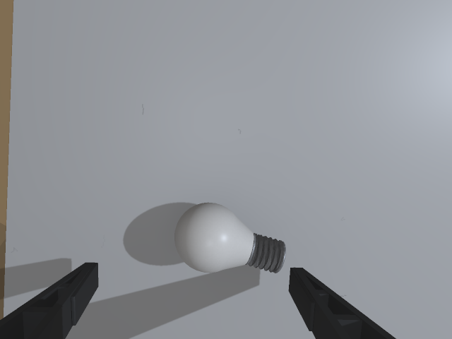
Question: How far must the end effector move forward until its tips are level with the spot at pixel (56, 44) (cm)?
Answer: Approx. 1.2 centimetres.

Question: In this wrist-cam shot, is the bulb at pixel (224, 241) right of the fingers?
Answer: Yes

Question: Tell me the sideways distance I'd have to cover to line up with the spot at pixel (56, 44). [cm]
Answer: Maybe 5.6 centimetres to the left.

